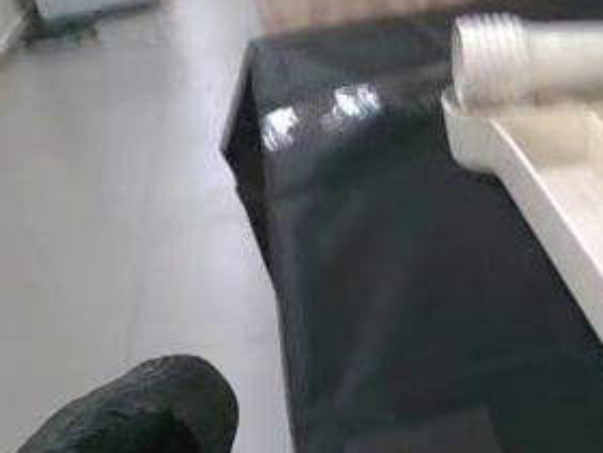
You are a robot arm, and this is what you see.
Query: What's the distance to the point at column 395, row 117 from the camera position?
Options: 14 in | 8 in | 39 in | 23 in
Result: 23 in
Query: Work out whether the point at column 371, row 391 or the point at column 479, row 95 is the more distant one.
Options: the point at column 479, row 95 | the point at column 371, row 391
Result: the point at column 479, row 95
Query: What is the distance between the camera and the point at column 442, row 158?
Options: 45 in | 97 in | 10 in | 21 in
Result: 21 in
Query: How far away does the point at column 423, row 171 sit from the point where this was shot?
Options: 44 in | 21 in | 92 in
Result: 21 in
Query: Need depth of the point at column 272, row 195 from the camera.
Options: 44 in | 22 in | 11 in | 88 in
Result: 22 in
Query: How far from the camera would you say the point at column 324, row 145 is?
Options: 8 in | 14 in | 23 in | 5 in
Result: 23 in
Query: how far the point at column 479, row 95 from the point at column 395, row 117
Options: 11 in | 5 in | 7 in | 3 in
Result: 5 in
